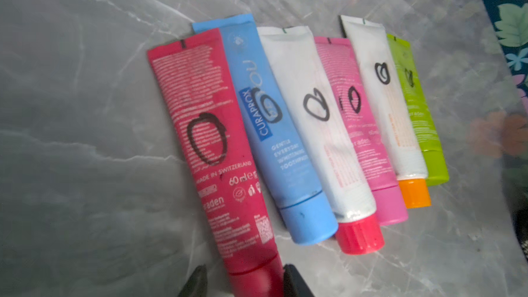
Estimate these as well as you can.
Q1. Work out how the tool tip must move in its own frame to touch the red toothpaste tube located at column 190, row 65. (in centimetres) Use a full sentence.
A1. The move that takes the tool tip to the red toothpaste tube located at column 190, row 65, in its own frame, is 3.3 cm to the left, 8.3 cm up and 5.6 cm forward.

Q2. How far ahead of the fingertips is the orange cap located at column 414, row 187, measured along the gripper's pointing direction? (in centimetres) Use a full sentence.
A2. Along the tool axis, the orange cap located at column 414, row 187 sits beyond the tool tip by 5.9 cm.

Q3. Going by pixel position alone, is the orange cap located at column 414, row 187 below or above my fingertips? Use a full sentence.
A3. The orange cap located at column 414, row 187 appears above the fingertips in the frame.

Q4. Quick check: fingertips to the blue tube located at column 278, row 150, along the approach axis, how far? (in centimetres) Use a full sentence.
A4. The along-axis distance from the fingertips to the blue tube located at column 278, row 150 works out to 4.0 cm.

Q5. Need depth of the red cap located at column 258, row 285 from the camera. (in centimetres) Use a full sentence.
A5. The scene depth at the red cap located at column 258, row 285 is 9.1 cm.

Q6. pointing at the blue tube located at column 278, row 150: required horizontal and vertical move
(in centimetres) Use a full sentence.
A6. To aim the arm at the blue tube located at column 278, row 150, jog it 1.6 cm to the right and 4.3 cm up.

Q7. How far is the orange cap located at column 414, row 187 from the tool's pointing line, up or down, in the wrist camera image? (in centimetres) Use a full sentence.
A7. The up/down offset of the orange cap located at column 414, row 187 from the tool axis, in the gripper's own frame, is 0.8 cm up.

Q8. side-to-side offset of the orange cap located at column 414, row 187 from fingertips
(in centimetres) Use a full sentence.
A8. The left/right displacement of the orange cap located at column 414, row 187 relative to the tool tip is 12.0 cm to the right.

